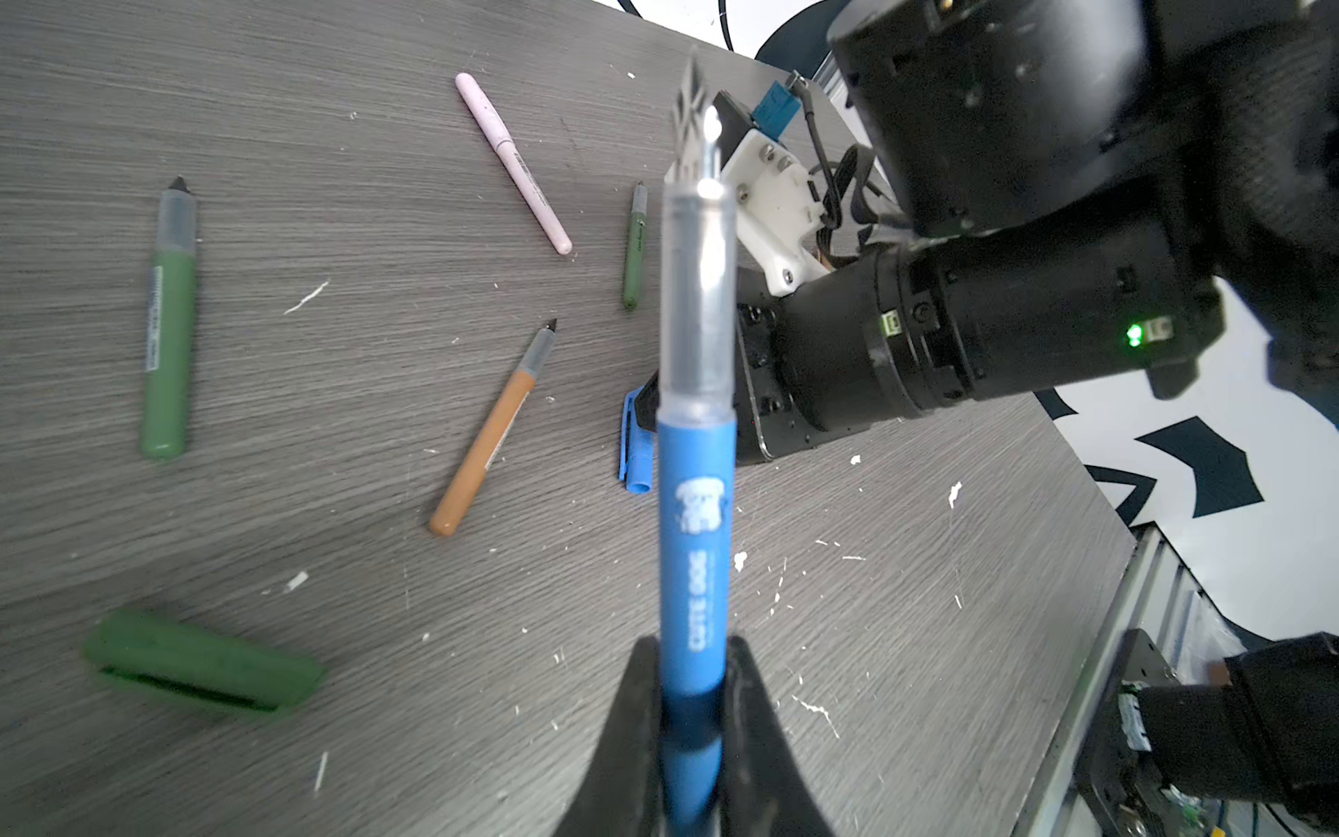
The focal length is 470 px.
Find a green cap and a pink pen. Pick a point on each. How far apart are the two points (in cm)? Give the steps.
Green cap: at (202, 668), depth ≈ 13.8 cm
Pink pen: at (515, 162), depth ≈ 30.2 cm
Offset across the image ≈ 22.1 cm
Depth offset = 30.2 − 13.8 = 16.4 cm
Total distance = √(offset across the image² + depth offset²) = √(22.1² + 16.4²) = 27.5 cm
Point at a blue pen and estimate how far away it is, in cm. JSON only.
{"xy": [693, 506], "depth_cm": 6.3}
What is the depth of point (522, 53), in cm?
38.1
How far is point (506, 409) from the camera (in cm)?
22.3
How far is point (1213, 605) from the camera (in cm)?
53.6
